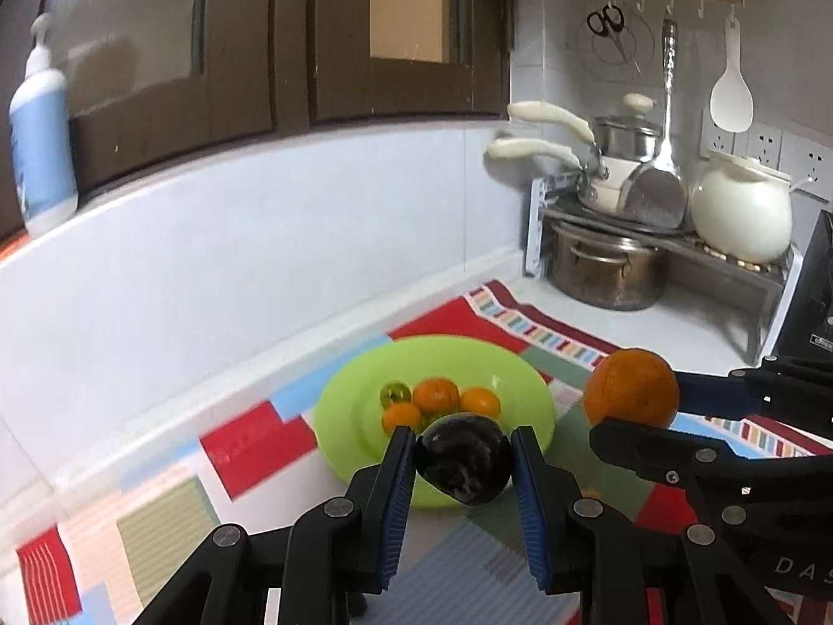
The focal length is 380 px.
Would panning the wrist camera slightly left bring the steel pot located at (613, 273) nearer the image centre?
No.
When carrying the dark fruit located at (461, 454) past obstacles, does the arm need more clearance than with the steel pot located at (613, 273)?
No.
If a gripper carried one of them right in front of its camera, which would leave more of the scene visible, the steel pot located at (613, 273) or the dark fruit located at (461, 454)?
The dark fruit.
